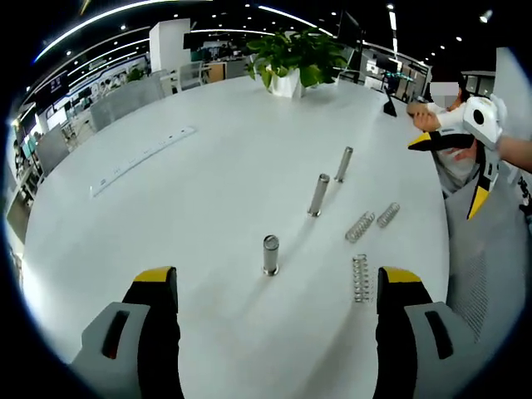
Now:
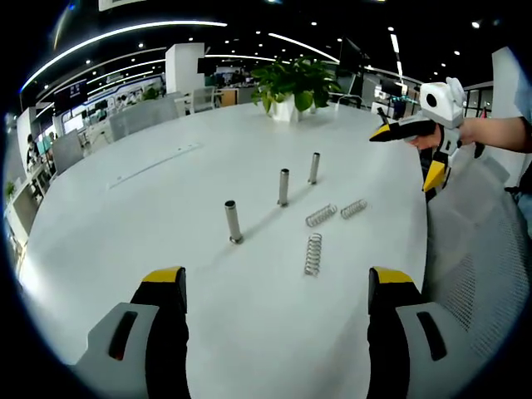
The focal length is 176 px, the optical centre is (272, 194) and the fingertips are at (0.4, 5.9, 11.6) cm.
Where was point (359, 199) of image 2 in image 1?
[391, 203]
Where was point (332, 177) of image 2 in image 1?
[357, 172]
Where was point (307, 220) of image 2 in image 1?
[347, 235]
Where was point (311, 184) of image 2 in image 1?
[338, 181]
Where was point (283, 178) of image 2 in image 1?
[320, 185]
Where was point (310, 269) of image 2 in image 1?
[359, 297]
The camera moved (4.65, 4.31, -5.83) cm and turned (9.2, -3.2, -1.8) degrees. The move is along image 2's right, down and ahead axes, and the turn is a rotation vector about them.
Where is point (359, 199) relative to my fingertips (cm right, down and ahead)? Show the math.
In image 1: (391, 203)
Lens distortion: too large to triangulate
Depth ≈ 27.7 cm
Right of the camera ≈ 14.9 cm
Down from the camera ≈ 0.9 cm
Offset = (right, down, depth) - fingertips = (14.9, 0.9, 27.7) - (0.4, 5.9, 11.6) = (14.5, -5.0, 16.1) cm
Would closing now pinch that exact spot? no
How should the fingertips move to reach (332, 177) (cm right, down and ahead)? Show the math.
In image 1: (357, 172)
Lens distortion: too large to triangulate
Depth ≈ 33.3 cm
Right of the camera ≈ 11.7 cm
Down from the camera ≈ -3.4 cm
Offset = (right, down, depth) - fingertips = (11.7, -3.4, 33.3) - (0.4, 5.9, 11.6) = (11.3, -9.3, 21.7) cm
Would closing now pinch that exact spot? no
